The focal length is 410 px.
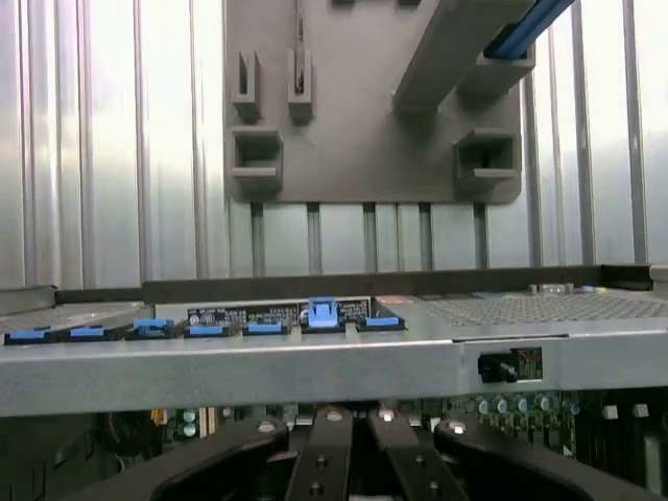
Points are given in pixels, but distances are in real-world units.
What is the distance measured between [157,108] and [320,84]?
0.388 feet

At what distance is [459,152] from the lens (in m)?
0.284

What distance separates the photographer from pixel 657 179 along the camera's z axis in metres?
0.301

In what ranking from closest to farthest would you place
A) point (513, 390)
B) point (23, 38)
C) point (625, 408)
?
1. point (513, 390)
2. point (625, 408)
3. point (23, 38)

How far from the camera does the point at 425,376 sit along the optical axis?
0.122m

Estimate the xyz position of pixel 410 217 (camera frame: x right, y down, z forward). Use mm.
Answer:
(56, -27, 296)

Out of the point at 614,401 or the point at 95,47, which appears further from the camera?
the point at 95,47

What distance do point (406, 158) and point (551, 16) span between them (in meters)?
0.115

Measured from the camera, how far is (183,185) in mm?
291

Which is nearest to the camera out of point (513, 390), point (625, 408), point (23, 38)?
point (513, 390)

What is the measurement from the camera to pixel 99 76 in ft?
0.956

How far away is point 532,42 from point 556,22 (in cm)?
9.2

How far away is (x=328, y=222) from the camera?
29.3 centimetres

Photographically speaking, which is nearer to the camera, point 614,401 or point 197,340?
point 197,340

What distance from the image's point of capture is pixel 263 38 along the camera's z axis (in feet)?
0.943

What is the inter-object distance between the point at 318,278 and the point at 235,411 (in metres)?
0.102

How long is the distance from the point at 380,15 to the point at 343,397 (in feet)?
0.906

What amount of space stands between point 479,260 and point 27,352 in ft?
0.867

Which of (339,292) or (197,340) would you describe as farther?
(339,292)

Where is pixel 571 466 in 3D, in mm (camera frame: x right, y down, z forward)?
(49, 43, 83)

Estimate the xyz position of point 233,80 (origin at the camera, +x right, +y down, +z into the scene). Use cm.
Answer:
(-6.5, -11.4, 26.7)

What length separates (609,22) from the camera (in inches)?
12.00

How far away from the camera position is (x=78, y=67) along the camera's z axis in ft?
0.955
